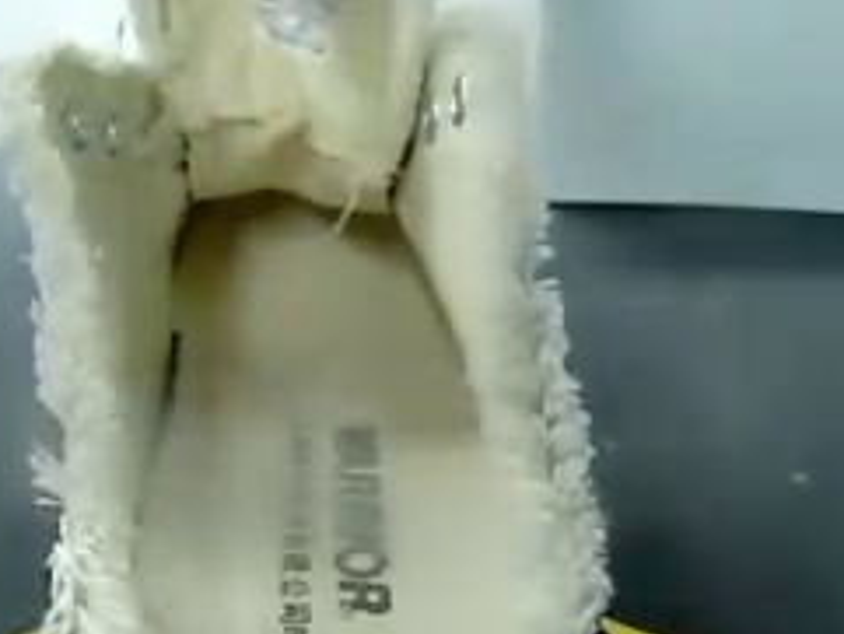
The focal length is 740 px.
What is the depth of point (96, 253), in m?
0.115
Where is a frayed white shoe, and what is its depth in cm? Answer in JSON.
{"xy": [327, 562], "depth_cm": 11.5}
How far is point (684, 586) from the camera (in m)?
0.136
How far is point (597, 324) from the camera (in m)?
0.233
